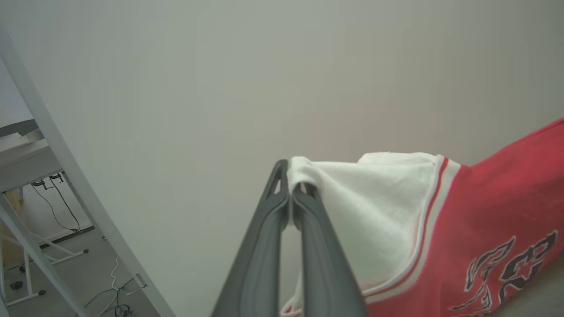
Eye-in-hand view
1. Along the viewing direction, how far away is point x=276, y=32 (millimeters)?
296 mm.
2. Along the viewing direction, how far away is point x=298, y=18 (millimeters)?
297 mm.
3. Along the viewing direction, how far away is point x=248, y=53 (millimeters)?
297 mm.
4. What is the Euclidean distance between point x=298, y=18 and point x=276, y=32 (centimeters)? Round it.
4 cm.
